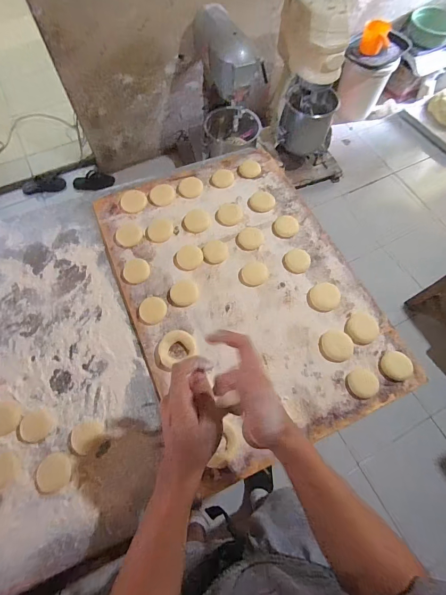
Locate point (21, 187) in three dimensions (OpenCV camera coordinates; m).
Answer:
(-1.206, -0.659, 1.850)

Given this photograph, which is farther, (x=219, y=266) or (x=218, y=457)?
(x=219, y=266)

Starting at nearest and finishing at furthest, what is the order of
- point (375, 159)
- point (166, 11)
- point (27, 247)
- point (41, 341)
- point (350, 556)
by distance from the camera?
point (350, 556), point (41, 341), point (27, 247), point (166, 11), point (375, 159)

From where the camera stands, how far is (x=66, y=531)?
43.5cm

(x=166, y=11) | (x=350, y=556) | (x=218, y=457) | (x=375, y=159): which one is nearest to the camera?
(x=350, y=556)

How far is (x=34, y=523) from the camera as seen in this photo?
44.1 centimetres

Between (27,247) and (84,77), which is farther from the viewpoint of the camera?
(84,77)

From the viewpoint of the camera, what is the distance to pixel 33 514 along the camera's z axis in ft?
1.46

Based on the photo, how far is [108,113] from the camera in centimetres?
160.6

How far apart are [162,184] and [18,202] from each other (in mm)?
1581

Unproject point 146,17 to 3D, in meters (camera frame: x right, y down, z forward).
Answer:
(-0.338, -1.236, 1.369)

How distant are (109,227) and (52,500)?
48.3 centimetres

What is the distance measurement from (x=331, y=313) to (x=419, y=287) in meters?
1.18

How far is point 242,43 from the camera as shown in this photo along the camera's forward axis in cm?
121.2

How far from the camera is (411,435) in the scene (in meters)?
1.45

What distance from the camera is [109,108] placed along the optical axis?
159.6cm

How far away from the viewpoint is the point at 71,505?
44.9 cm

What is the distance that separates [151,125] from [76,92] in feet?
1.30

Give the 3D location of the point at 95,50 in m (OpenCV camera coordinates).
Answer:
(-0.575, -1.111, 1.392)

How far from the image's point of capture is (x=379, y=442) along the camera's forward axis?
5.019 feet

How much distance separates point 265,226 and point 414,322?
1231mm

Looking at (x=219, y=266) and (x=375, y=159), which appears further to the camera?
(x=375, y=159)

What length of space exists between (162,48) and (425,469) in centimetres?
231.0
